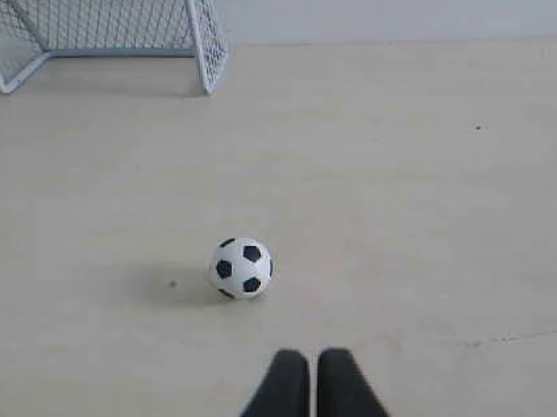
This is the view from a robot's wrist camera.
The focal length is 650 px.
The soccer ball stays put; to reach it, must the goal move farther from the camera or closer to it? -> Closer
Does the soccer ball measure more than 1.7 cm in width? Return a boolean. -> True
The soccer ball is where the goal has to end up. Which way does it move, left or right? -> Right
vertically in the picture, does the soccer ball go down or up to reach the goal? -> Up
